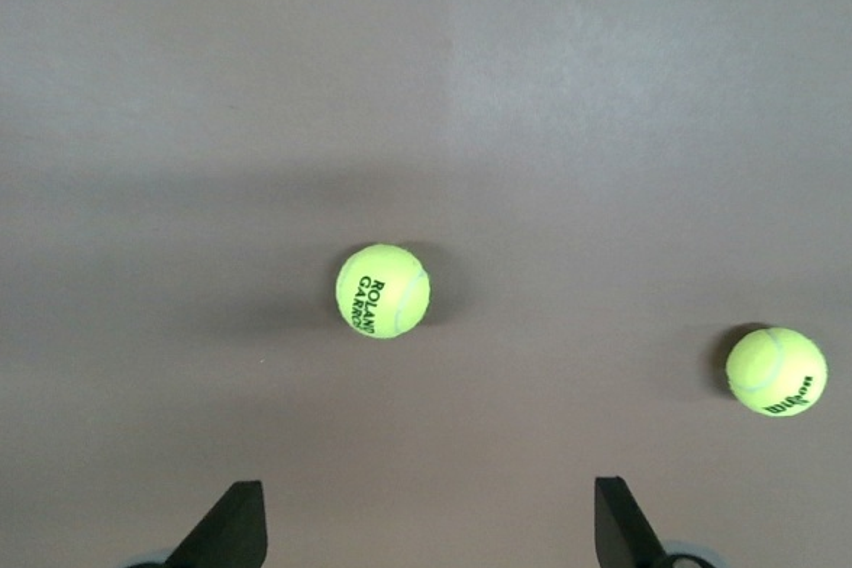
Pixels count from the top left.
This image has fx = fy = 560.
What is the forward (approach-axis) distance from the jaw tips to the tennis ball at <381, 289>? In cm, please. 22.7 centimetres.
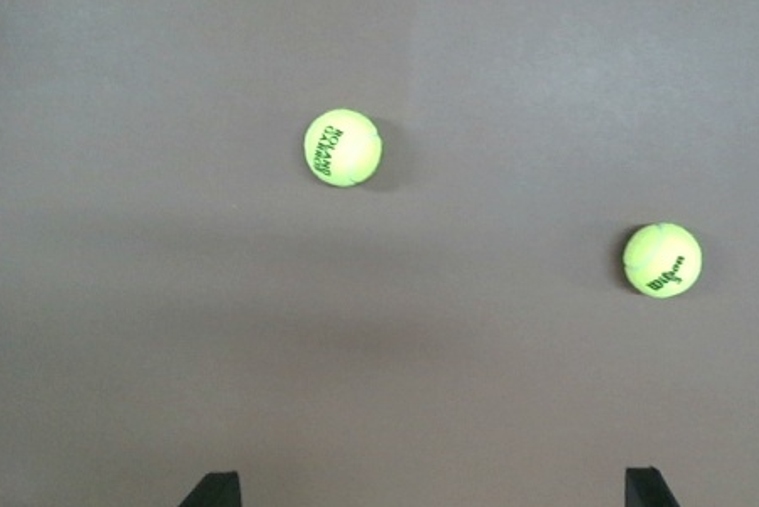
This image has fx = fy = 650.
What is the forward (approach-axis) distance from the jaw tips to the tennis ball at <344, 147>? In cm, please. 41.3 centimetres.
